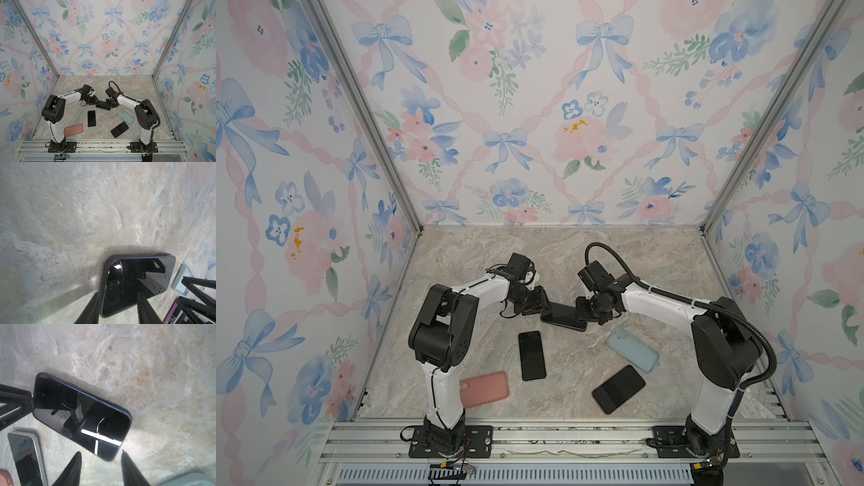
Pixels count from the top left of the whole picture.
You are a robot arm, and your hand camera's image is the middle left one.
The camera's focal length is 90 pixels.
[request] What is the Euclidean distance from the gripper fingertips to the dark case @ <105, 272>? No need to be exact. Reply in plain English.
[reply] About 1 inch.
